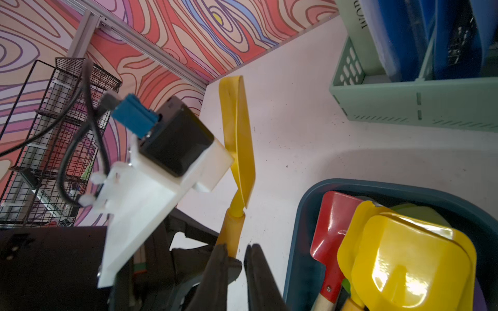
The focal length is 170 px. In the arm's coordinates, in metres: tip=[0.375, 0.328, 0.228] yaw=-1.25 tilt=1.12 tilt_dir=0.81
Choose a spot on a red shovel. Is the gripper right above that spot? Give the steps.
Red shovel: at (338, 207)
Going straight down, the gripper lands at: (339, 252)
Offset right in the picture ≈ 0.006 m
Offset up in the picture ≈ 0.046 m
Picture right, in the arm's axes = (cos(yaw), sin(yaw)) = (cos(-1.25), sin(-1.25)) = (0.315, -0.949)
Picture up, in the arm's axes = (-sin(yaw), cos(yaw)) = (0.949, 0.315)
Move = offset right × picture right + offset up × picture up = 0.006 × (0.315, -0.949) + 0.046 × (0.949, 0.315) = (0.046, 0.009) m
Goal = tip + move = (0.375, 0.328) + (0.046, 0.009) = (0.421, 0.337) m
Distance to move = √(0.046² + 0.009²) = 0.047 m
Lined up (within 0.02 m)? 0.047 ≥ 0.02, so no
